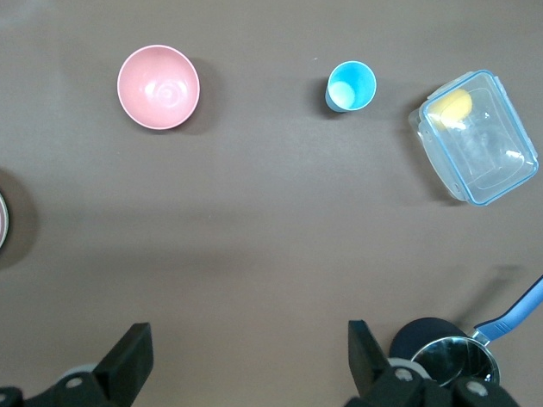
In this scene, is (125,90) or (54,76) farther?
(54,76)

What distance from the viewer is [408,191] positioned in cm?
63.0

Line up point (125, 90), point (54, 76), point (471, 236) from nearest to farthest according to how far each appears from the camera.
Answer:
point (125, 90) → point (54, 76) → point (471, 236)

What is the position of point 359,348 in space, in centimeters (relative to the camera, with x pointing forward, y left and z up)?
(12.6, -3.4, -5.5)

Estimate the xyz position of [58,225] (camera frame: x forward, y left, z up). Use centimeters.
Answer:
(61.6, 39.6, -4.2)

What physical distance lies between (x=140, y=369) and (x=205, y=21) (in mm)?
603

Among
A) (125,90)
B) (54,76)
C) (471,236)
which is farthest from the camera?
(471,236)

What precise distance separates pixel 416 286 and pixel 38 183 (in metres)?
0.739

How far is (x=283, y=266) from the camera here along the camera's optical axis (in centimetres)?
63.5

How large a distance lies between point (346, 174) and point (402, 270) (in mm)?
218

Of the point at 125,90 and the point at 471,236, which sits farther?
the point at 471,236

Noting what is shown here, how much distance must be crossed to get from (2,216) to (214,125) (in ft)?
1.308

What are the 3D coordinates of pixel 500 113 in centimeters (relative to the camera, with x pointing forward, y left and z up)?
(56.3, -39.1, 15.5)

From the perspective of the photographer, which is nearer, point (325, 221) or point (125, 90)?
point (125, 90)

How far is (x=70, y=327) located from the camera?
0.634 meters

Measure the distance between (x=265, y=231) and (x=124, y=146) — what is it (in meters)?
0.301

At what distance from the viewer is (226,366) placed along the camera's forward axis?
2.138ft

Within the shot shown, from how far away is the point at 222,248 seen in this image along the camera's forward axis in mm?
628

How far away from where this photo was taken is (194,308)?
638mm

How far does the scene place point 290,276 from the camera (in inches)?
25.08

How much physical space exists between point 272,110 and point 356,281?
36.2 cm

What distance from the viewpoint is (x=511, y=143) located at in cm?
56.9

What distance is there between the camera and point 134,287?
2.073 feet
